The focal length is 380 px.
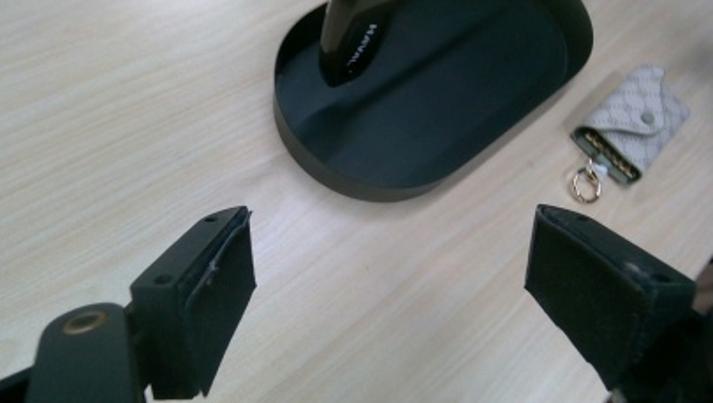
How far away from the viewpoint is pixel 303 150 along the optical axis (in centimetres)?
23.7

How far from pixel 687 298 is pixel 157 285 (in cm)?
8.7

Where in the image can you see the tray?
(351, 173)

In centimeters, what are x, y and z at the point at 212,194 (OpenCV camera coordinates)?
(-9.2, -0.4, 24.3)

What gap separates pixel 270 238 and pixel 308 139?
74 mm

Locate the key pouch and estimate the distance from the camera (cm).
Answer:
(634, 122), 30.5 cm

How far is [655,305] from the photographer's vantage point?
63mm

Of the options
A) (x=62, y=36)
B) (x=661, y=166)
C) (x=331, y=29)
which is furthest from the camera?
(x=661, y=166)

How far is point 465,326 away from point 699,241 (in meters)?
0.225

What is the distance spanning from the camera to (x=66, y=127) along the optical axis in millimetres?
237

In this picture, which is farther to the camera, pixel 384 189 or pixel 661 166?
pixel 661 166

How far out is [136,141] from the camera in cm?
24.4

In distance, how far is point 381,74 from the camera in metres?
0.298

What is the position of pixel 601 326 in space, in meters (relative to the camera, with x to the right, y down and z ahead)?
(0.048, 0.024, 0.074)

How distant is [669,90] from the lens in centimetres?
34.1

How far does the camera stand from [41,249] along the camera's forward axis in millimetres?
213

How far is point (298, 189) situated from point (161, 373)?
19.4cm

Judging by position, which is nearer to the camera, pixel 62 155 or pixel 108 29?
pixel 62 155

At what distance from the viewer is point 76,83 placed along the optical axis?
0.811 ft
